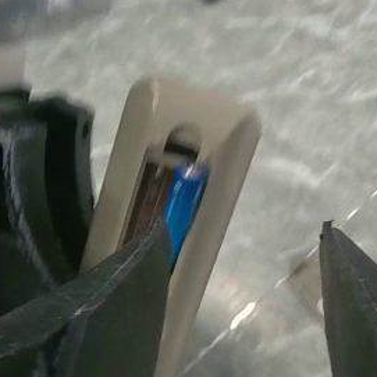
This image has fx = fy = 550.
**Range to the remote control at (171, 209) (m)?**
0.194m from the camera.

**How distant is the point at (5, 26) from the remote control at (171, 209) (m)?**
approx 0.078m

**the point at (200, 280) or the point at (5, 26) nearer to camera**
Looks like the point at (5, 26).

**I wonder if the point at (225, 32) is further away from the camera than the point at (277, 279).**
Yes

**How far is the point at (302, 230) from where the picture was taken (m)?**
Maybe 0.379m.

**what's the real distance the point at (319, 362) to the point at (200, 280)
Answer in m.**
About 0.168m.

